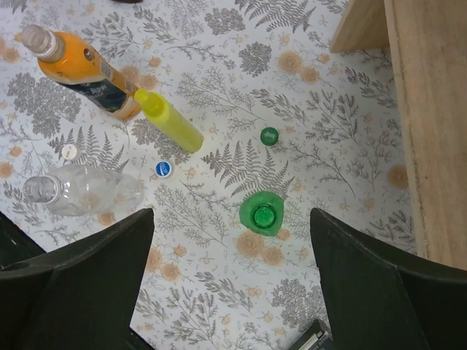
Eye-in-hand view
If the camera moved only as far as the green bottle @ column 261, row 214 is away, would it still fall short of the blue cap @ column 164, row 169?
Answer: yes
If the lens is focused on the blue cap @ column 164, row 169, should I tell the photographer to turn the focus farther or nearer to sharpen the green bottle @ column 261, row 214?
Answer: nearer
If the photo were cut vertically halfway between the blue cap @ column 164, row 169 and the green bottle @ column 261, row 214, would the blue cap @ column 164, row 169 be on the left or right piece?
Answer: left
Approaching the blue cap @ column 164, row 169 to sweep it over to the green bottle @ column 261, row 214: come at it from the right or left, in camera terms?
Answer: left
